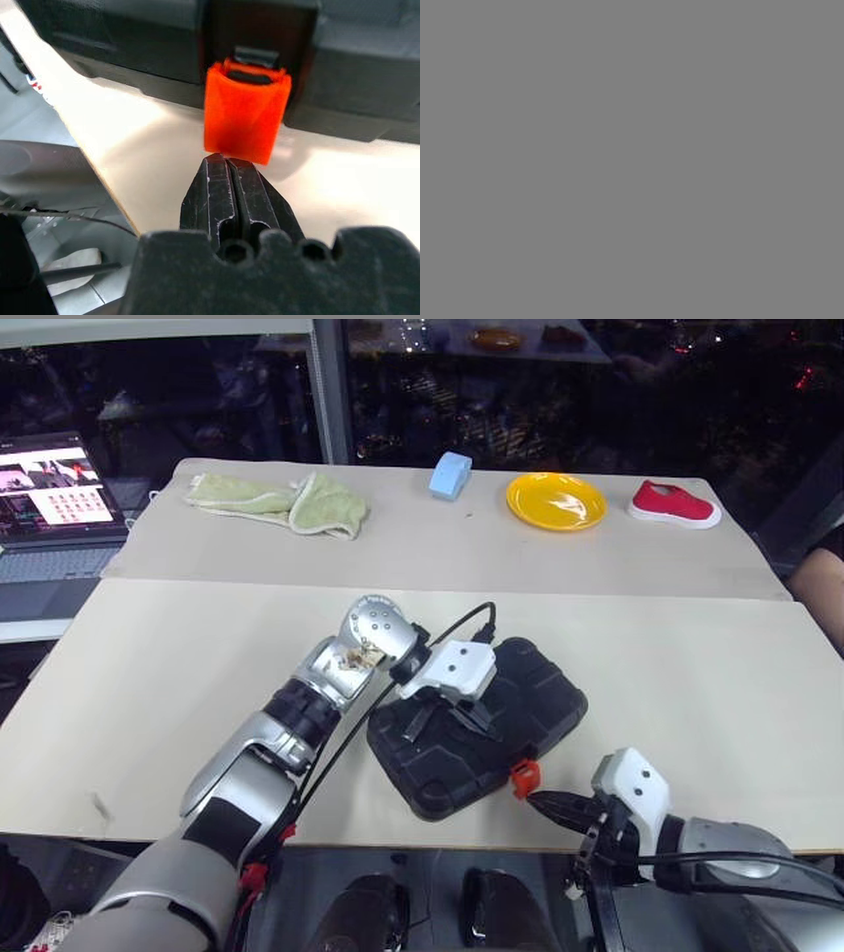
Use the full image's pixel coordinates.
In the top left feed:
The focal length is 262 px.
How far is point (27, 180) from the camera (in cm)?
28.3
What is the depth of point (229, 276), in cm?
5.1
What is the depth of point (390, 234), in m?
0.06
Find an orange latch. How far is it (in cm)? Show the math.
Location: (246, 111)
Opposite edges: (205, 104), (282, 118)
Size in the image = √((282 − 205)² + (118 − 104)²) = 78 px
Actual size ≈ 2.8 cm
Distance from the camera = focal length × actual size ÷ size in the image = 262 × 2.8 ÷ 78 = 9.4 cm
